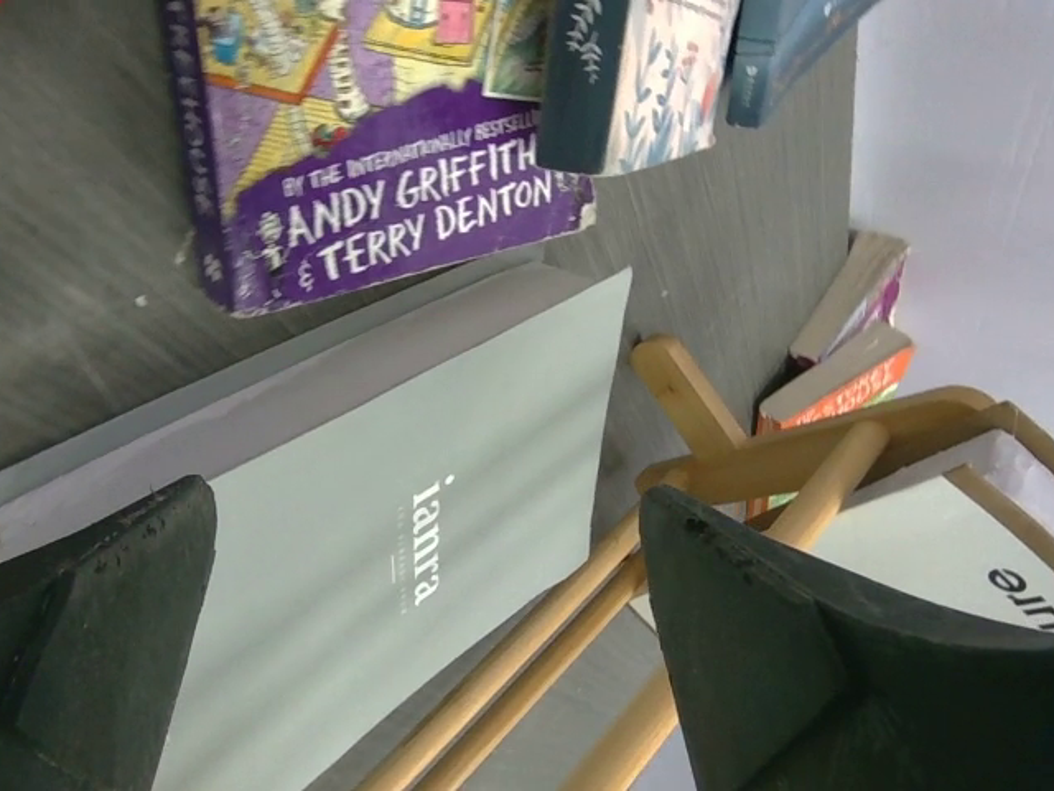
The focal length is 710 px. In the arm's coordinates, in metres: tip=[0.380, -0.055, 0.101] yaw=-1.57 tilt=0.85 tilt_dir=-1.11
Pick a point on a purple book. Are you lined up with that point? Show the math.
Purple book: at (366, 180)
Spot straight below the gripper: (210, 355)
Offset right in the image ≈ 0.039 m
Offset up in the image ≈ 0.047 m
Image right, in the arm's axes = (cos(yaw), sin(yaw)) = (cos(-1.57), sin(-1.57)) = (0.001, -1.000)
Image up, in the arm's axes = (-sin(yaw), cos(yaw)) = (1.000, 0.001)
Move = offset right × image right + offset up × image up = 0.039 × (0.001, -1.000) + 0.047 × (1.000, 0.001) = (0.047, -0.039) m
Target = tip + move = (0.380, -0.055) + (0.047, -0.039) = (0.427, -0.094) m
Distance to move = √(0.047² + (-0.039)²) = 0.061 m
Lined up (within 0.02 m)? 0.061 ≥ 0.02, so no
